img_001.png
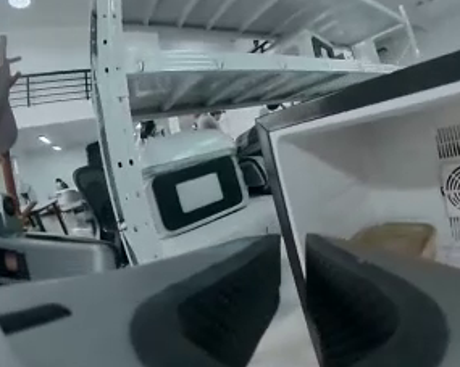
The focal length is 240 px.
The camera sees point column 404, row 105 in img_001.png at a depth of 5.9 inches.
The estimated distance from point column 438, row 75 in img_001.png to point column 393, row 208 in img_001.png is 12.6 inches.
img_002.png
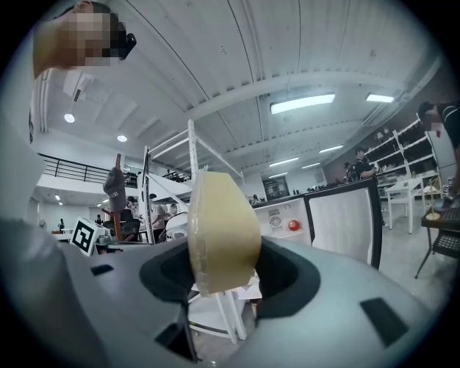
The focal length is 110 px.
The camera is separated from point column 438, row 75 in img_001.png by 4.8 inches.
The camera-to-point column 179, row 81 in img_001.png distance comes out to 24.4 inches.
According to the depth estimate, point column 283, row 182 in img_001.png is 11.6 inches from the camera.
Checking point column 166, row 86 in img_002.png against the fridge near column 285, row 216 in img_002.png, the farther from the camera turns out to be point column 166, row 86 in img_002.png.
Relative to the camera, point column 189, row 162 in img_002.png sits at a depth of 49.7 inches.
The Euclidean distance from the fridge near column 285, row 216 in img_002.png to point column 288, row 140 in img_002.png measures 114.3 inches.
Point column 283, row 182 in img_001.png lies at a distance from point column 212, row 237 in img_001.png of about 13.5 inches.
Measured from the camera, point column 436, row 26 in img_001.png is 108.5 inches away.
